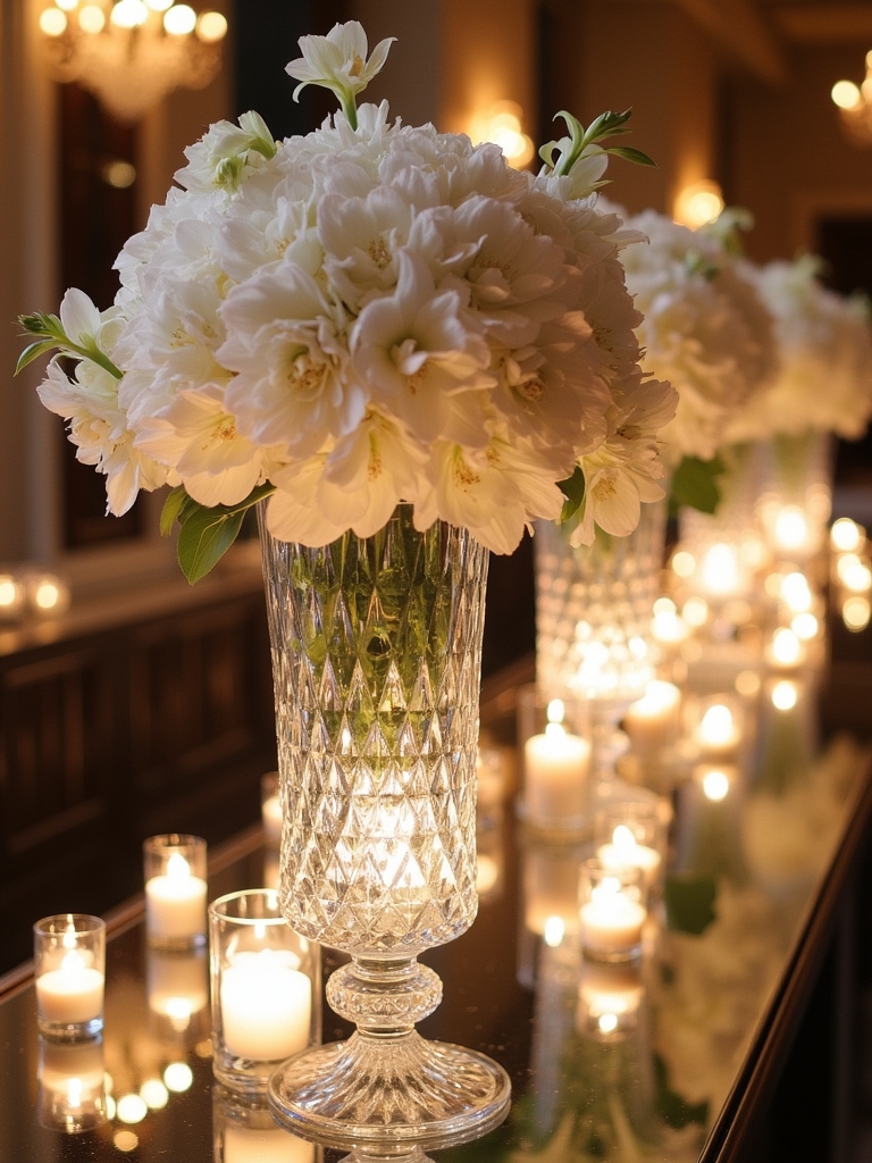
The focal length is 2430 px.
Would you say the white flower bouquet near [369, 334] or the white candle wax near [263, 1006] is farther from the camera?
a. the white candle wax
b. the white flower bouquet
a

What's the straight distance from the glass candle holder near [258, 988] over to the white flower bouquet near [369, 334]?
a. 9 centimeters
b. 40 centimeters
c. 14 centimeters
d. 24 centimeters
b

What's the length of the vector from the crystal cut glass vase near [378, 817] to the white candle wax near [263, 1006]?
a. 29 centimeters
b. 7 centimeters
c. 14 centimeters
c

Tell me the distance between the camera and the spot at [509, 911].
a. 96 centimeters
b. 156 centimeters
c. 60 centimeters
b

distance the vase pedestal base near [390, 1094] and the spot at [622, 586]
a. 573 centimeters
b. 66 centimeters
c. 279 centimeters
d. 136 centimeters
b

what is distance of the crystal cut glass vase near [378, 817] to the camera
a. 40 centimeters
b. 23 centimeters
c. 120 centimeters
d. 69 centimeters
c

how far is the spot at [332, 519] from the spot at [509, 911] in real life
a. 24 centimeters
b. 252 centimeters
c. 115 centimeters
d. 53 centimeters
d

